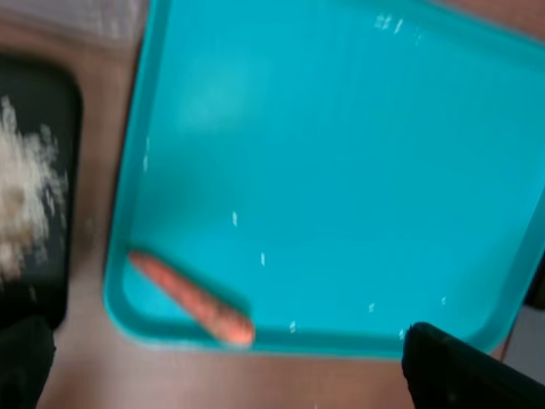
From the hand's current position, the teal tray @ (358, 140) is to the right.
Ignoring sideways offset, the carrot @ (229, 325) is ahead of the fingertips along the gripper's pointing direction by 0.15 meters.
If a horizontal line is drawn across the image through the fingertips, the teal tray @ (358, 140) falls above it.
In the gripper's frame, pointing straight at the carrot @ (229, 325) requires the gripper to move down.
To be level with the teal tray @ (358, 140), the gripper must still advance 0.23 meters.
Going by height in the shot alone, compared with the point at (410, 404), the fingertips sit higher.
